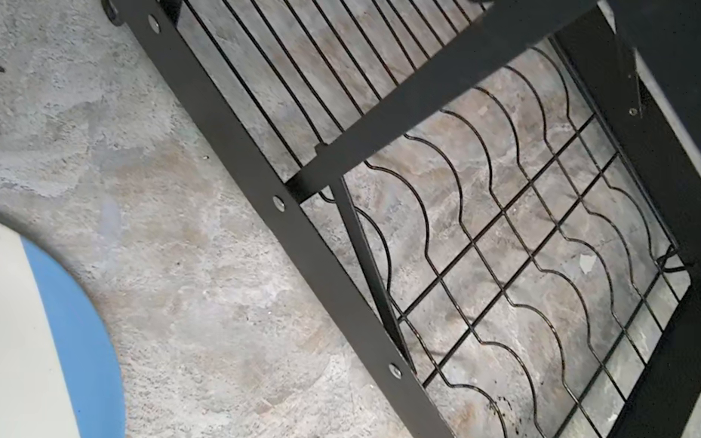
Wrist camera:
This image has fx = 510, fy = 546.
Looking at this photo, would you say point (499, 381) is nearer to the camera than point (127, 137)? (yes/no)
no

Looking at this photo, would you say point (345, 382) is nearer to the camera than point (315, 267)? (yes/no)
no

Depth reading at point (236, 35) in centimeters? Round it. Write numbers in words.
thirty-one centimetres

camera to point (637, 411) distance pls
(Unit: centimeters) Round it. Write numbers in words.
thirty-three centimetres

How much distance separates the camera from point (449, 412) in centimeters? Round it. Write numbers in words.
thirty-two centimetres

